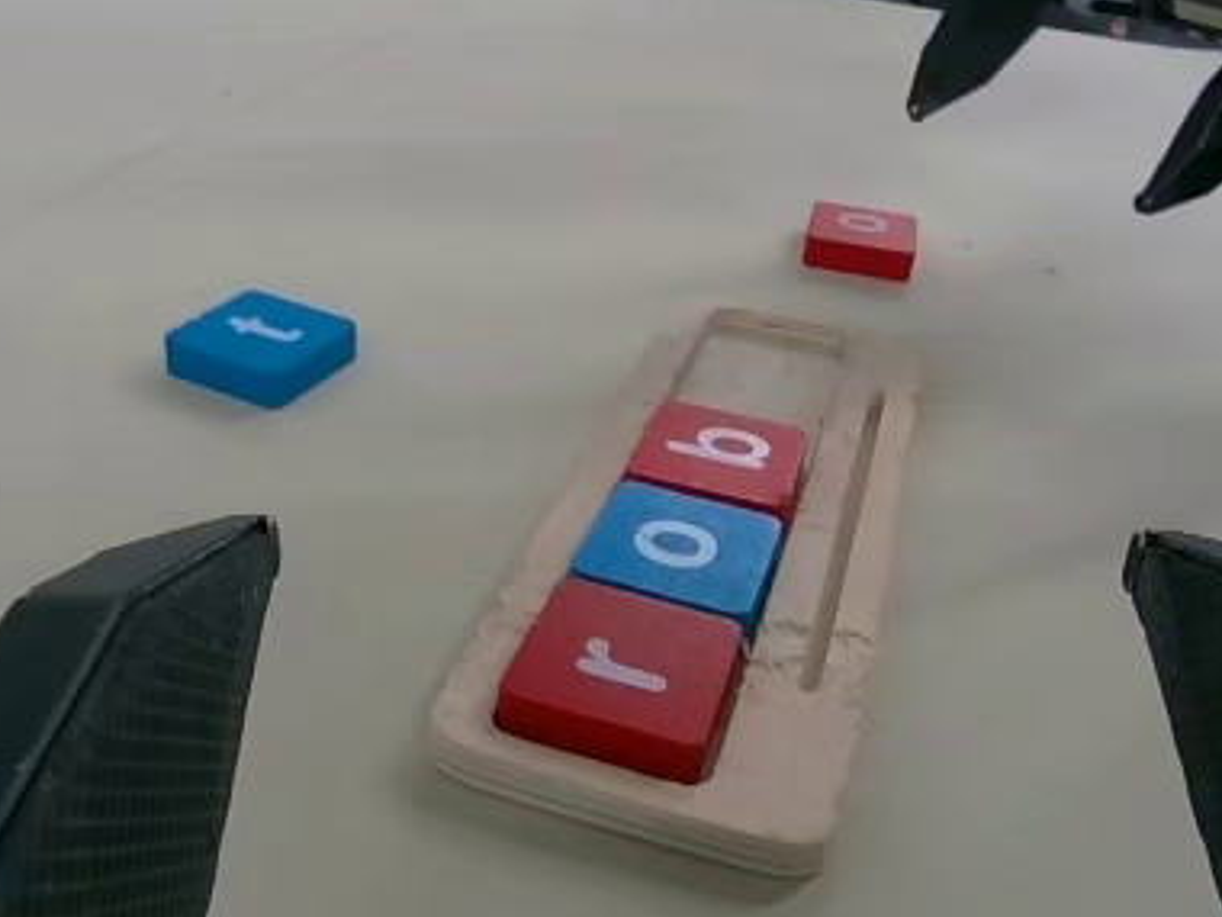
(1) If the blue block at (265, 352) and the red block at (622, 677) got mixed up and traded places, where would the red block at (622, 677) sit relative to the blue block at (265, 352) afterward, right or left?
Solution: Left
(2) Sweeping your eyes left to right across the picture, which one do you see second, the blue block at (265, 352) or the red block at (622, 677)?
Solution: The red block
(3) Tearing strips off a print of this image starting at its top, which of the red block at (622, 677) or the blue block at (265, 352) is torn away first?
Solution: The blue block
